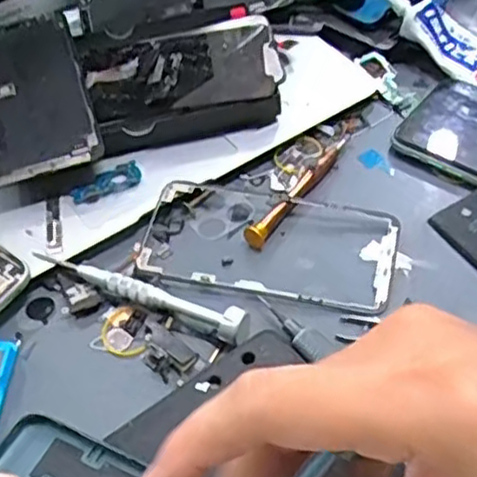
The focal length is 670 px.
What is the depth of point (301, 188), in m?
0.40
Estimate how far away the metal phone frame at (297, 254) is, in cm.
37.3
